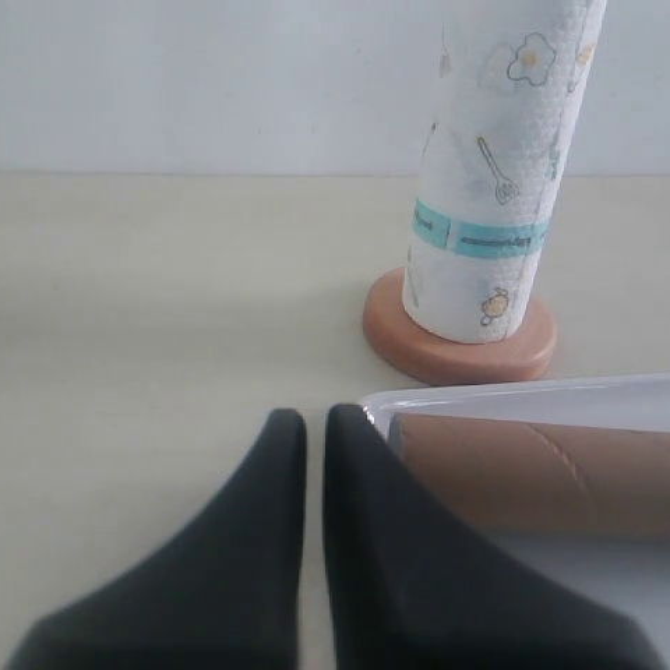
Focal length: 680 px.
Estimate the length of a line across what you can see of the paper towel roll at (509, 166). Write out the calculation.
Actual size ≈ 7.4 cm
Edge pixels: (424, 150), (561, 176)
Size in the image = √((561 − 424)² + (176 − 150)²) = 139 px
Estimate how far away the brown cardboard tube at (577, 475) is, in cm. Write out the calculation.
Actual size ≈ 4.9 cm
Edge pixels: (573, 534), (581, 427)
Size in the image = √((581 − 573)² + (534 − 427)²) = 107 px
Distance from the camera = focal length × actual size ÷ size in the image = 680 × 4.9 ÷ 107 = 31.1 cm
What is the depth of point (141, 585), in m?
0.064
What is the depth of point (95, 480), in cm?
35.1
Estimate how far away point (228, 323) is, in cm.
47.4
